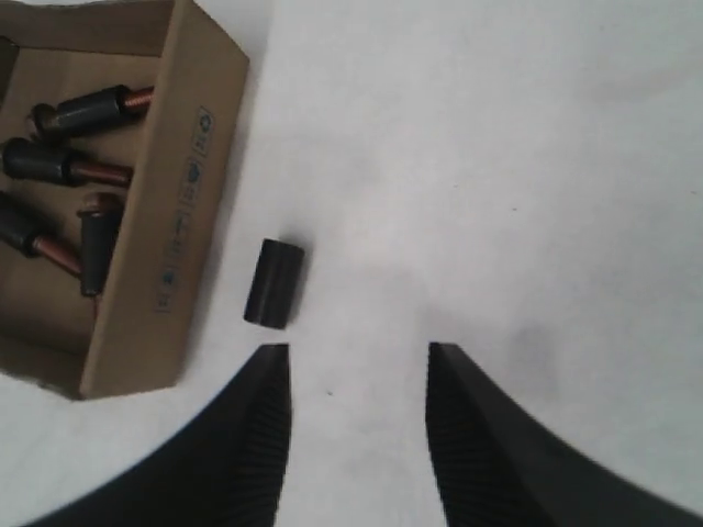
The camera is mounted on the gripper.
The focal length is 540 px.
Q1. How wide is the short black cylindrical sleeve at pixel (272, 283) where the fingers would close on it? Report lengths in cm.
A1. 1.7 cm

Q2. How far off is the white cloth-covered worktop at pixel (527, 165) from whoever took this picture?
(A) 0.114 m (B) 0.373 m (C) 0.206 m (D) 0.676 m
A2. C

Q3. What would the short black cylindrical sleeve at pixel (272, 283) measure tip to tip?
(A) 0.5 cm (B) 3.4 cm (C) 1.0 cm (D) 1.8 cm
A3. B

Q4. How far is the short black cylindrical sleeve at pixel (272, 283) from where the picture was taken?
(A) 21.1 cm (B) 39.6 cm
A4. A

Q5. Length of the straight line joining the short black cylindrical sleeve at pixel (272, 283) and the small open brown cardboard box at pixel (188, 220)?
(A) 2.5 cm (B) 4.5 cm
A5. B

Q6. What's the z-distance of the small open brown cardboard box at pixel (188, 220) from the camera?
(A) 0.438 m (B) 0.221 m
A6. B

